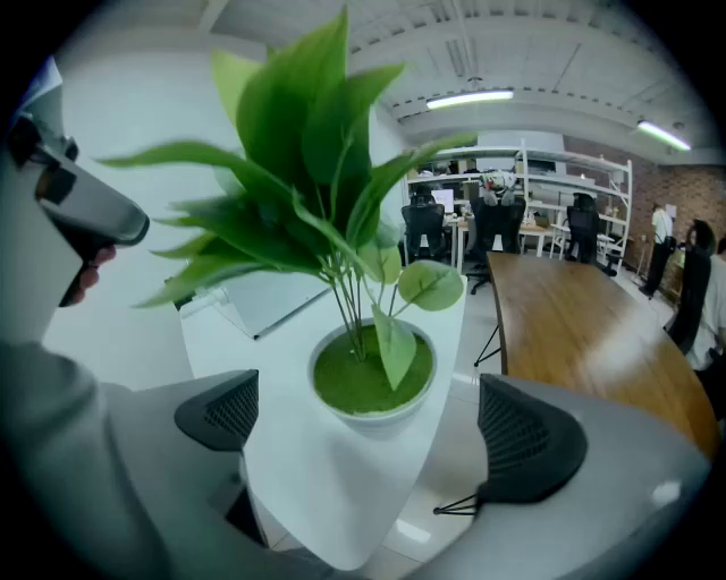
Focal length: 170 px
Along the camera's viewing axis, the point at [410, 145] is 2730 millimeters out.
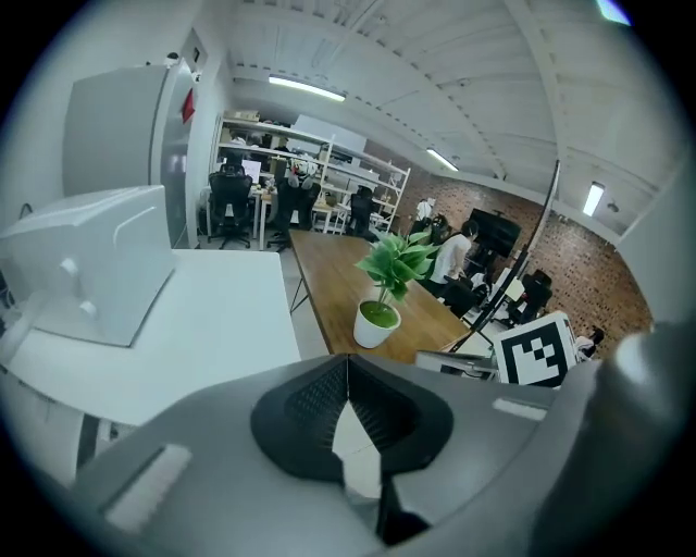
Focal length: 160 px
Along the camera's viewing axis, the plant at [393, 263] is 282 millimeters out.
